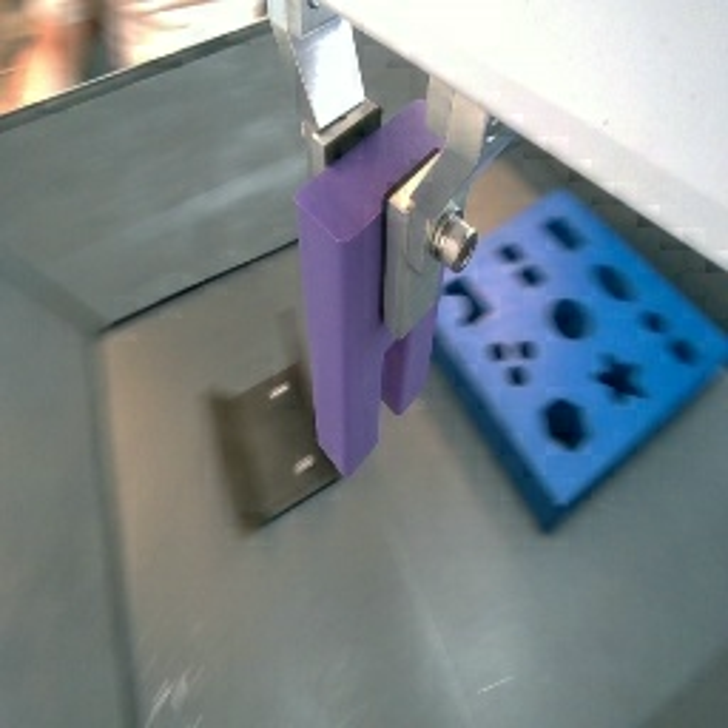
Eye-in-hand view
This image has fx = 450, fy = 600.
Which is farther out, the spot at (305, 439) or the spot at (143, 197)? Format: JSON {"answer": "spot at (143, 197)"}
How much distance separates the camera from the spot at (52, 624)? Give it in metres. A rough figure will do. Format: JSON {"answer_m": 0.36}
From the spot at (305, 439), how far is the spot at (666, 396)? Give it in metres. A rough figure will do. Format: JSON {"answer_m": 0.35}
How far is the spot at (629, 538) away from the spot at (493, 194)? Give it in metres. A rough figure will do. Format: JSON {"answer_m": 0.38}
